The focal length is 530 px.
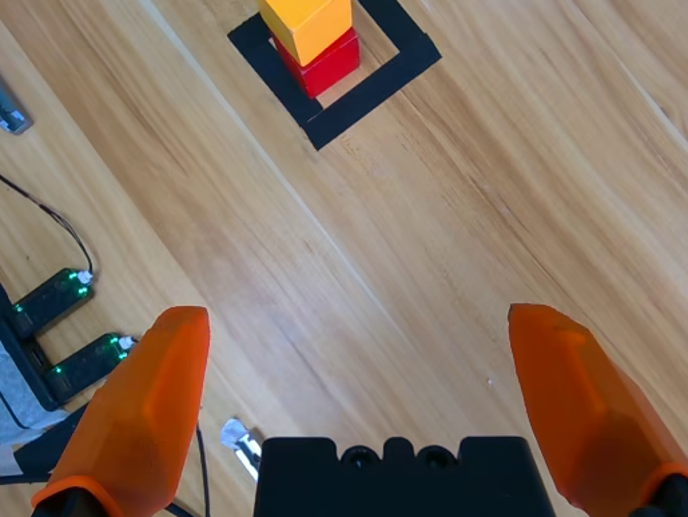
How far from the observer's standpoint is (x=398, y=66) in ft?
1.158

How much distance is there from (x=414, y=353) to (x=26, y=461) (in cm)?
27.3

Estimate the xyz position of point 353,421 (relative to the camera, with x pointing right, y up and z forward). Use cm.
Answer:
(0.6, -10.6, 33.4)

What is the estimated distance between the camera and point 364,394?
335mm

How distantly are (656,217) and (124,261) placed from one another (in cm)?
34.8

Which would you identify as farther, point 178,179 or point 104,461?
point 178,179

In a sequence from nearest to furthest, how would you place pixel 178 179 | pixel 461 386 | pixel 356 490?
pixel 356 490
pixel 461 386
pixel 178 179

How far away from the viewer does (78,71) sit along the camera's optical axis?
36.6 cm

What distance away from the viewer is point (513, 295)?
1.100ft

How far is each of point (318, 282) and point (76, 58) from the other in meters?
0.229

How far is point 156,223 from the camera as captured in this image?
1.158 feet

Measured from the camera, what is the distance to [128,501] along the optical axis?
0.296 ft

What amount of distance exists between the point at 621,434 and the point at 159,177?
325 millimetres

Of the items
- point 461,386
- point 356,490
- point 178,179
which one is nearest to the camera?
point 356,490

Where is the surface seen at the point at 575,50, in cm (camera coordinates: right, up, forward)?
(14.9, 13.4, 34.6)

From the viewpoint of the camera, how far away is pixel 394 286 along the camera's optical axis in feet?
1.116

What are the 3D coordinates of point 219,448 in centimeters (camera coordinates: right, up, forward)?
(-8.2, -12.5, 33.7)

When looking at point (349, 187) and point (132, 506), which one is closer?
point (132, 506)

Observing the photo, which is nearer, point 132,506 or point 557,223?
point 132,506

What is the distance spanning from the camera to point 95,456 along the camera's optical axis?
0.284ft

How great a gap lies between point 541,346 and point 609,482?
35mm

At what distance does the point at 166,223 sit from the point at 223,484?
177 mm

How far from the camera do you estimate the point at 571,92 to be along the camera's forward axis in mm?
344
